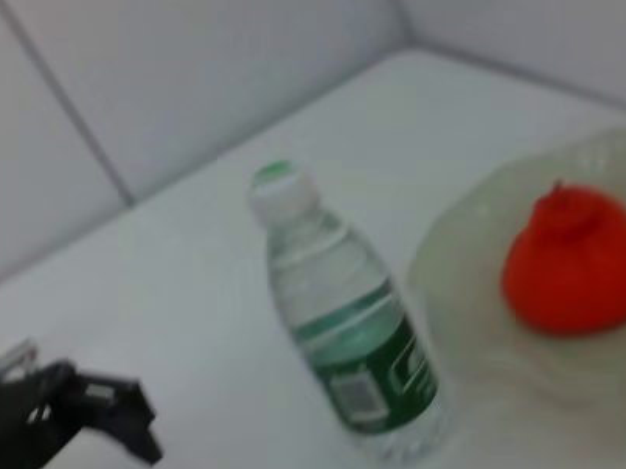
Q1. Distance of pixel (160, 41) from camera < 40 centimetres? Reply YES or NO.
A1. NO.

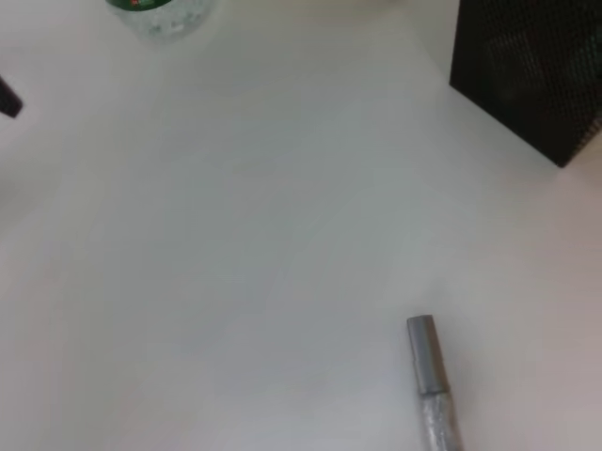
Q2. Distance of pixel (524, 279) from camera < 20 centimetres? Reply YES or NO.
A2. NO.

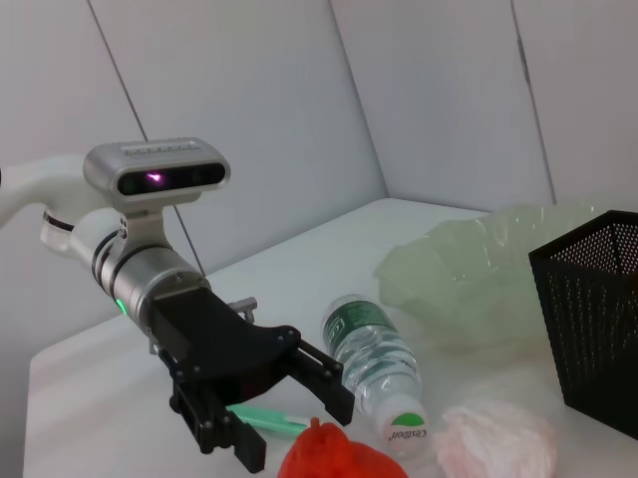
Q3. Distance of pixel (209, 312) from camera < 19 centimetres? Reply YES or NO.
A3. NO.

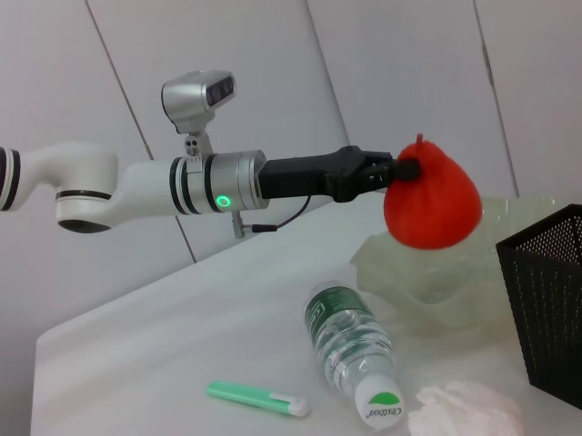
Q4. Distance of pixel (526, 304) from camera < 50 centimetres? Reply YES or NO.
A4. YES.

